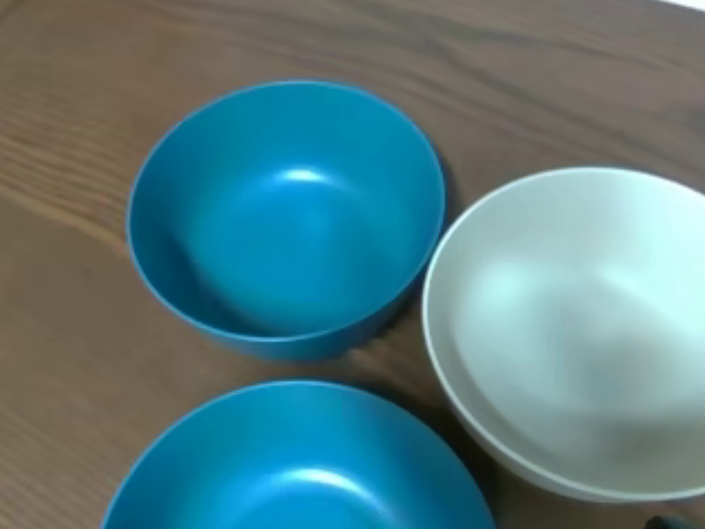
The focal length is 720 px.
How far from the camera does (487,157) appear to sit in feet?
1.55

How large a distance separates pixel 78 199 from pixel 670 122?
38.7cm

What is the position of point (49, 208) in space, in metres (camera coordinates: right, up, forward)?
(-0.203, 0.038, 0.464)

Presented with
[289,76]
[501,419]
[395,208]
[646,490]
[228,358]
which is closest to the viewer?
[646,490]

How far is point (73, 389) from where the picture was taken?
0.39 m

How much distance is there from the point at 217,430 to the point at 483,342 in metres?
0.15

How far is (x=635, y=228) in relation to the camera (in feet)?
1.29

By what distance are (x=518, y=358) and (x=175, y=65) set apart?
328 mm

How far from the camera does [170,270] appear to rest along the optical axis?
400 millimetres

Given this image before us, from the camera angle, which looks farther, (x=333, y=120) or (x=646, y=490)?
(x=333, y=120)

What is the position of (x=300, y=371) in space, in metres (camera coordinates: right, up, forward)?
(-0.030, -0.059, 0.395)

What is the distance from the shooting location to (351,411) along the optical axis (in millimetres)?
326

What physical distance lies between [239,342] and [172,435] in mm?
61

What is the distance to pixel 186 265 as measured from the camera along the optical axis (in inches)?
16.50

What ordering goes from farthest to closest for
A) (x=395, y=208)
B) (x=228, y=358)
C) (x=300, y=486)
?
(x=395, y=208) > (x=228, y=358) > (x=300, y=486)

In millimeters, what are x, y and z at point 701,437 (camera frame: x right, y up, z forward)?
(163, -82, 350)

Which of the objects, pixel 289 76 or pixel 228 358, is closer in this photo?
pixel 228 358

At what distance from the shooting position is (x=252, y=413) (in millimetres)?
327

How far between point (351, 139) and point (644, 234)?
0.17 meters

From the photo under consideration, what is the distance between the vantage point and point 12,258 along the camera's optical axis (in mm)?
442

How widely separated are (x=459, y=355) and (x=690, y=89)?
0.26 meters

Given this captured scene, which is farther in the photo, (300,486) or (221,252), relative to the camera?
(221,252)

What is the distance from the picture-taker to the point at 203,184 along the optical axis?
0.44 meters
